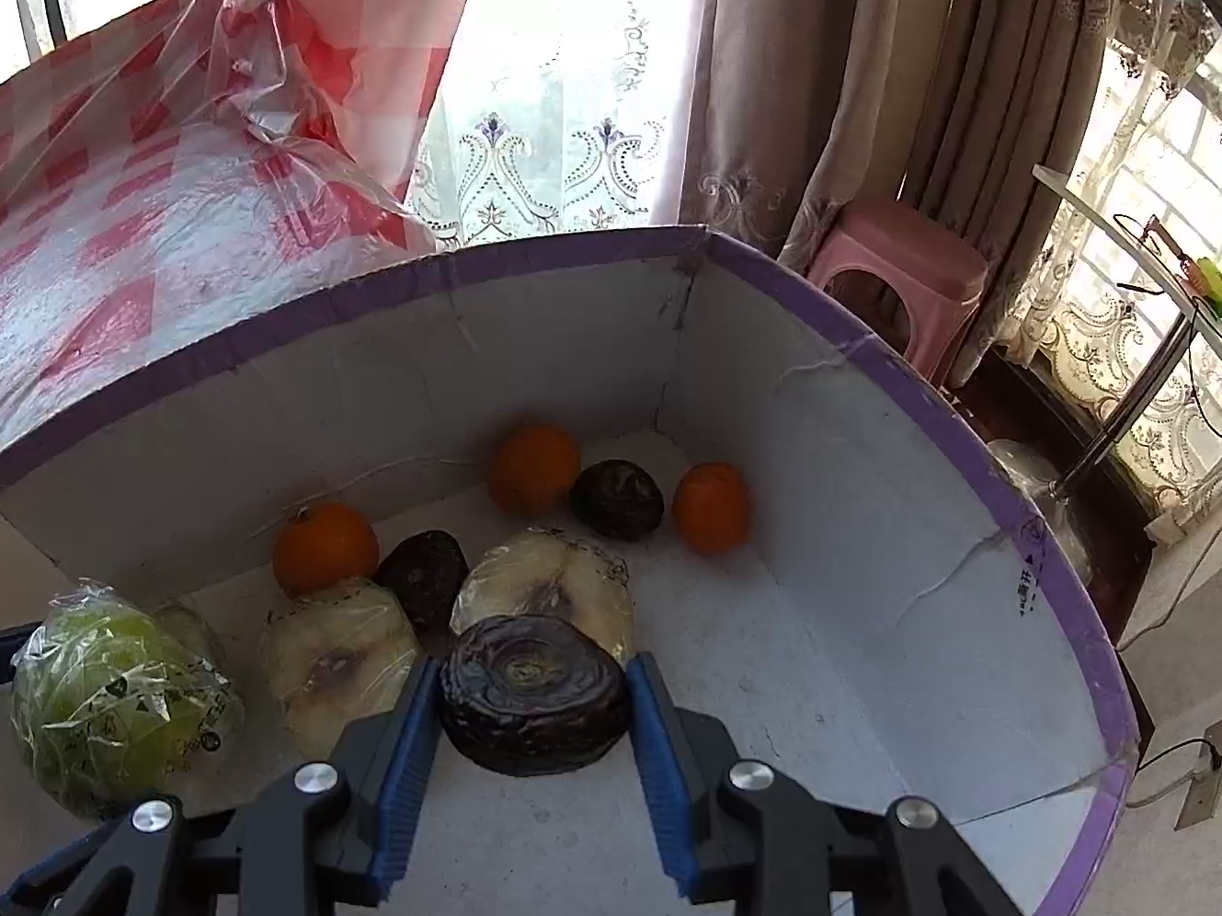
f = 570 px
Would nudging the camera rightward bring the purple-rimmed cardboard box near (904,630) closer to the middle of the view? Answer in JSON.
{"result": "yes"}

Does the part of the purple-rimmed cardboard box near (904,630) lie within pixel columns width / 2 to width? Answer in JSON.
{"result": "yes"}

